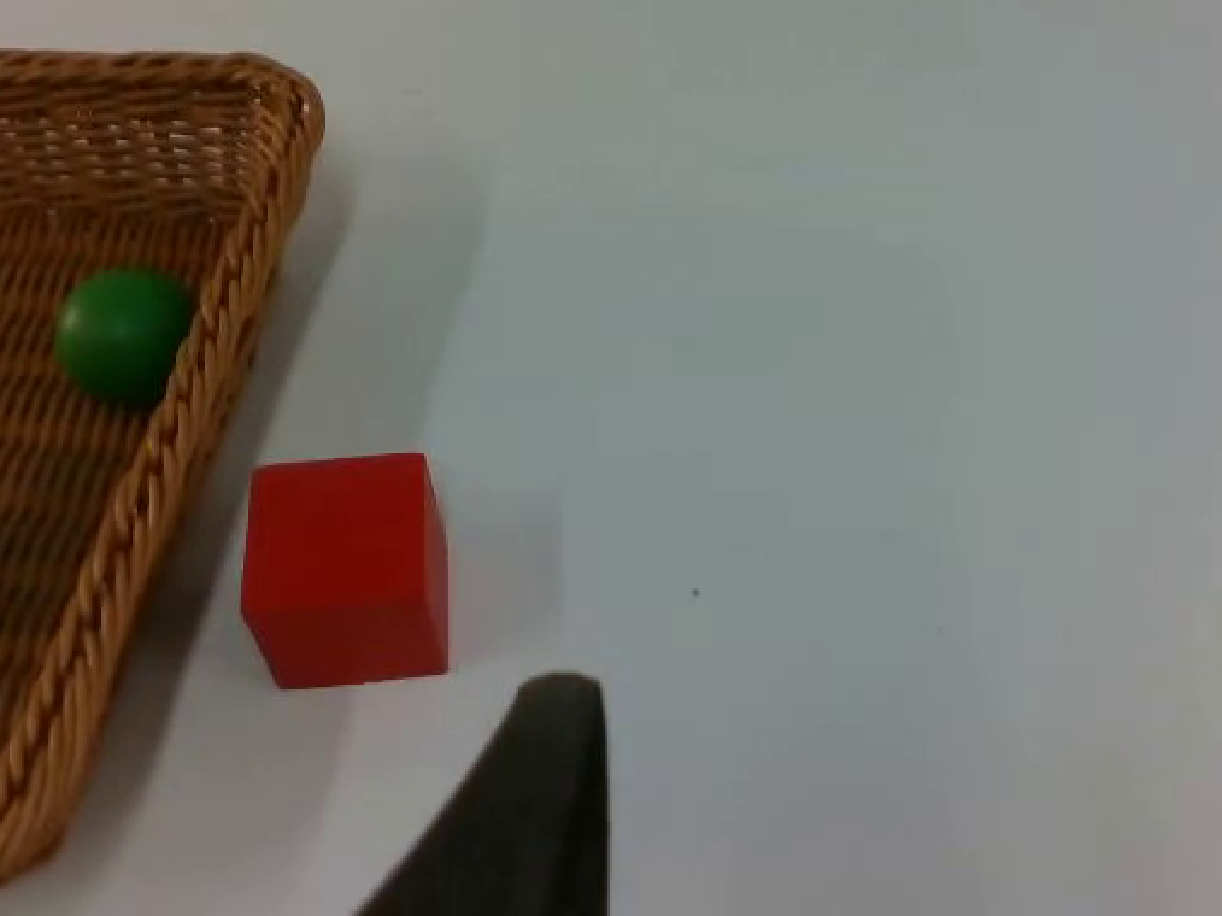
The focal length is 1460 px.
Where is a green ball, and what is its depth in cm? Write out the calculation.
Pixel: (121, 333)
Edges: (93, 396), (146, 269)
Size in pixels = √((146 − 93)² + (396 − 269)²) = 138 px
Physical size ≈ 4.3 cm
Distance from the camera = focal length × physical size ÷ size in pixels = 1460 × 4.3 ÷ 138 = 45.5 cm
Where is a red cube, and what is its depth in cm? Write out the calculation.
Pixel: (345, 567)
Edges: (334, 458), (353, 684)
Size in pixels = √((353 − 334)² + (684 − 458)²) = 227 px
Physical size ≈ 6.6 cm
Distance from the camera = focal length × physical size ÷ size in pixels = 1460 × 6.6 ÷ 227 = 42.4 cm
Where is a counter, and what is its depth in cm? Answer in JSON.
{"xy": [984, 244], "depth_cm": 54.2}
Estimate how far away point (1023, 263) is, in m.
0.536
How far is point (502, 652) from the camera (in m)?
0.439
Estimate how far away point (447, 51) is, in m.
0.619
